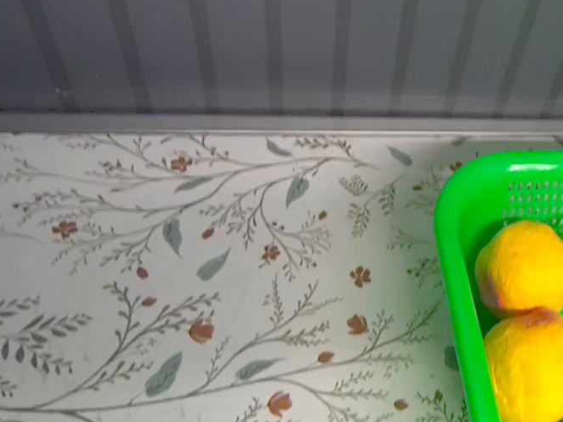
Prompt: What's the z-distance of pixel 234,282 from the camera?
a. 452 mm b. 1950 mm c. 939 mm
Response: a.

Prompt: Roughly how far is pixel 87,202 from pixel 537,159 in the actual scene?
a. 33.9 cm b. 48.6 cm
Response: a.

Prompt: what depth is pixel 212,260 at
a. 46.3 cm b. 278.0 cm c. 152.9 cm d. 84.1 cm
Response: a.

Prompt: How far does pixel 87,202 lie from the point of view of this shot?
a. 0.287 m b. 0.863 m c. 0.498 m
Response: c.

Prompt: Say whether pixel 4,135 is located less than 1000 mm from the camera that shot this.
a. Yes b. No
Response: a.

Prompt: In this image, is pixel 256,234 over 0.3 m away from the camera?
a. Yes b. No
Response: a.

